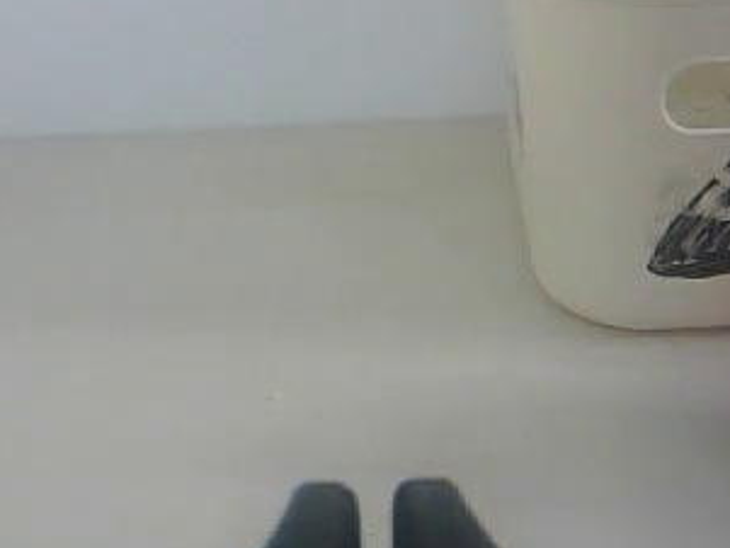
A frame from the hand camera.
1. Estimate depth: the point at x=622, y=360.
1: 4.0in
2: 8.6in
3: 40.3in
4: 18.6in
4
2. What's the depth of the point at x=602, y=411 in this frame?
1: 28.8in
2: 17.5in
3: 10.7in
2
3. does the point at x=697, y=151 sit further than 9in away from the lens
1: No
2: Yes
2
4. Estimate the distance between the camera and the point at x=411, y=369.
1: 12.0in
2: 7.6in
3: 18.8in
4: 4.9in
3
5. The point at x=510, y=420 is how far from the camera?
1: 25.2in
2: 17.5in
2
